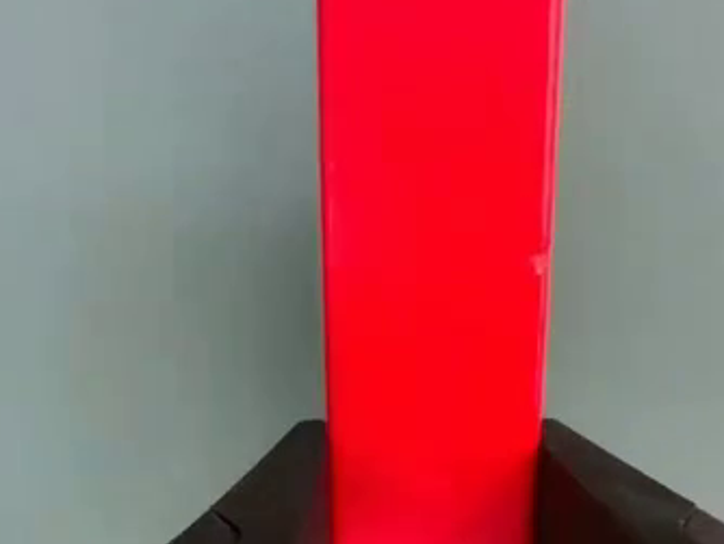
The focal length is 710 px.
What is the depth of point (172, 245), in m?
0.13
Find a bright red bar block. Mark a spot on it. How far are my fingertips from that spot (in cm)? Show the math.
Where the fingertips would meet: at (446, 459), depth: about 10.9 cm
Bright red bar block: at (436, 20), depth: about 8.2 cm
Ahead = object depth - fingertip depth = 8.2 - 10.9 = -2.7 cm
Right of the fingertips: about -0.4 cm
Down from the fingertips: about -5.6 cm
Distance = sqrt(ahead^2 + right^2 + down^2) = sqrt((-2.7)^2 + (-0.4)^2 + (-5.6)^2) = 6.2 cm
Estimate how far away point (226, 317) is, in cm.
13.5
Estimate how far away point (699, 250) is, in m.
0.12
